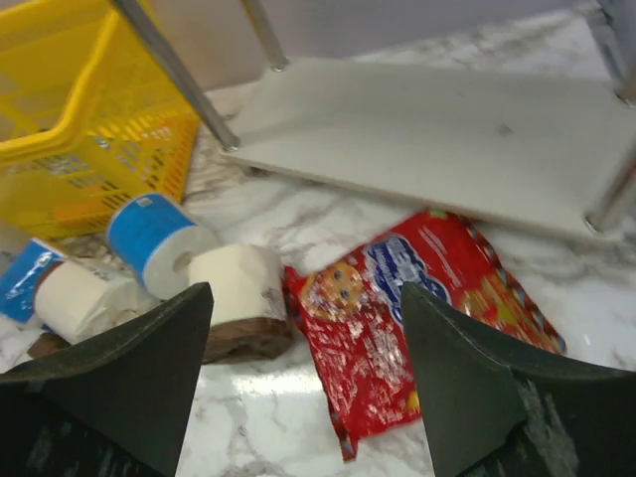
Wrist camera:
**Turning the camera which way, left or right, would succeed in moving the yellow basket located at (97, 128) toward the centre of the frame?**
left

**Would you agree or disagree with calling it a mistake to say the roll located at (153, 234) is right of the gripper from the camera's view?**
agree

